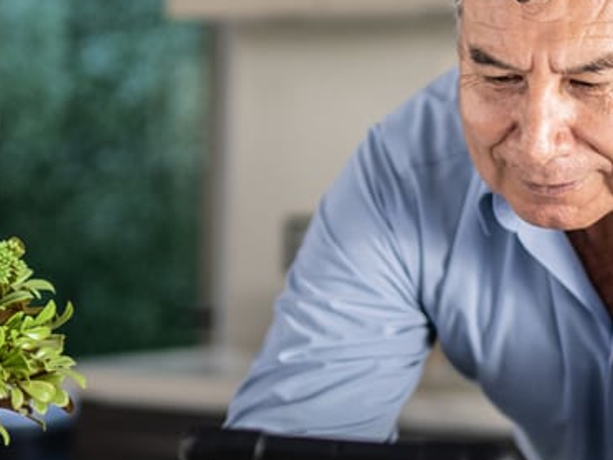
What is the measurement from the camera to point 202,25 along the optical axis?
14.6 feet

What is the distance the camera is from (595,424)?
174 cm

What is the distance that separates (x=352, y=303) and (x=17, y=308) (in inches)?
17.5

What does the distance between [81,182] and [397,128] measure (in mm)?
3037

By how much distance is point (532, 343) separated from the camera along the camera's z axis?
5.64 feet

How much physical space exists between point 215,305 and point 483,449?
3.30m

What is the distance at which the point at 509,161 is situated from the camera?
1.37 meters

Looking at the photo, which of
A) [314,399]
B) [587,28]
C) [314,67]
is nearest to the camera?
[587,28]

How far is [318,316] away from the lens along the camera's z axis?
5.27 ft

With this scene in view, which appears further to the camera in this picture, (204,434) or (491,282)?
(491,282)

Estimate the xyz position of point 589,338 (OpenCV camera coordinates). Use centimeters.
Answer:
(27, 10, 170)

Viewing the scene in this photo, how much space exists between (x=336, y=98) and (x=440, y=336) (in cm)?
224

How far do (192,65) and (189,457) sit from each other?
347 cm

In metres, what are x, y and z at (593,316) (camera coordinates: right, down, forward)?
(0.27, 0.08, 1.68)

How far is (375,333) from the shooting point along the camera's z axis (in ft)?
5.39

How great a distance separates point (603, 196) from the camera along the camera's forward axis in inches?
55.6

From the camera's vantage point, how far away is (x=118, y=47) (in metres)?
4.62

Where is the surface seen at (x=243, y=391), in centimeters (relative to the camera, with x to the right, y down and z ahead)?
(-6, 15, 159)

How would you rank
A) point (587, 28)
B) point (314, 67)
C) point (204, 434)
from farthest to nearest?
point (314, 67), point (587, 28), point (204, 434)

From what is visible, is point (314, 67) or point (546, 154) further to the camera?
point (314, 67)

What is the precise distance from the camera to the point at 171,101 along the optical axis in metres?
4.53

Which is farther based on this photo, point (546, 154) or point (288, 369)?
point (288, 369)

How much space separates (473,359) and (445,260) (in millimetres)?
117
